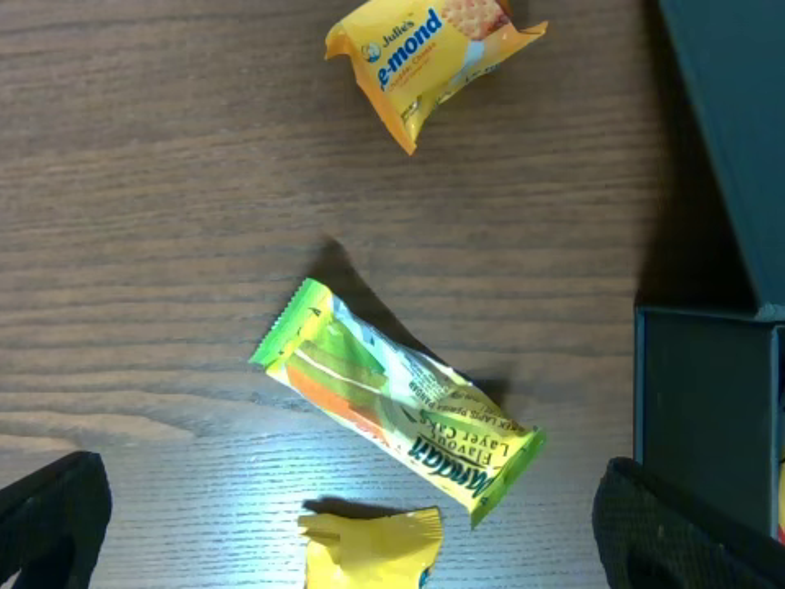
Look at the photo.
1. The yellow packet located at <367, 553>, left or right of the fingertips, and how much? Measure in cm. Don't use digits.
Right one centimetre
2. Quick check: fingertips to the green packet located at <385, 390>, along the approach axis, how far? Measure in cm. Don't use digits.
Eleven centimetres
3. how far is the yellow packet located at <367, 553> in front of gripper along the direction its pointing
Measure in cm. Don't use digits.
Eight centimetres
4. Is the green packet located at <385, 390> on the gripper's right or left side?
Right
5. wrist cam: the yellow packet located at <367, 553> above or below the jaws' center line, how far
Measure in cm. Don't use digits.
Down thirteen centimetres
